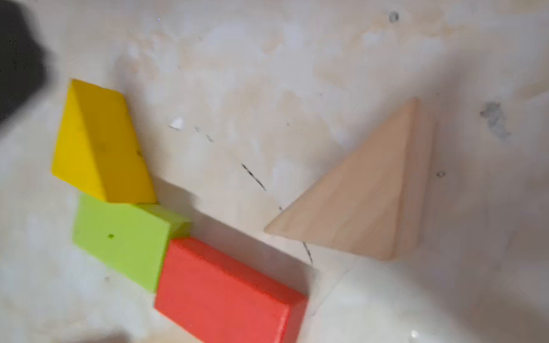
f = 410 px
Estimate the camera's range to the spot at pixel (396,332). 0.132 metres
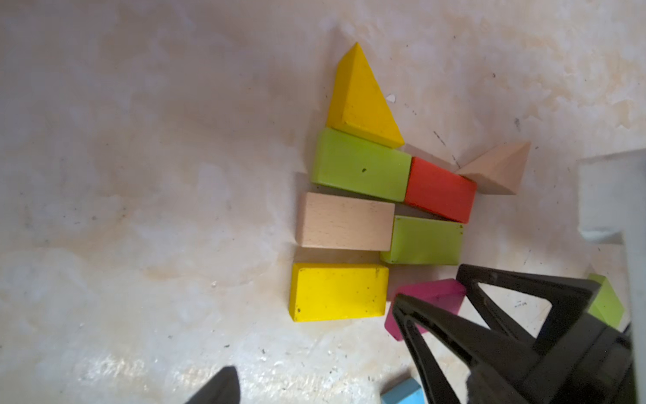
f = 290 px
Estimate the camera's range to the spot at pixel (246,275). 0.170 metres
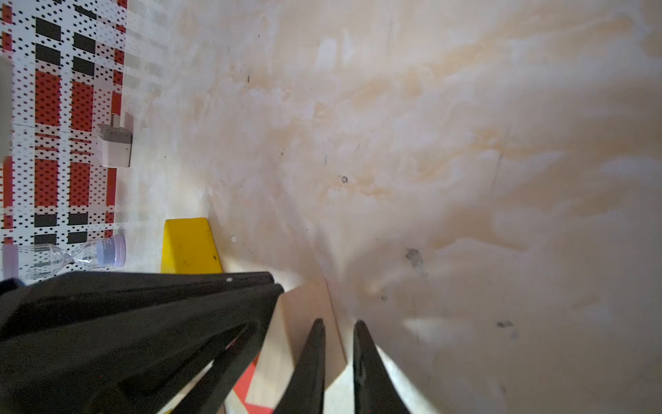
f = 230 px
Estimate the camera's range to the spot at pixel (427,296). 0.088 metres
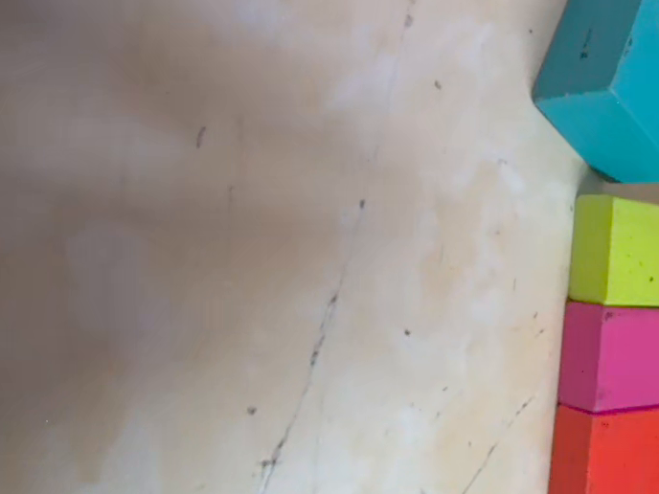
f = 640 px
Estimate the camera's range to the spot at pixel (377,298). 0.153 metres
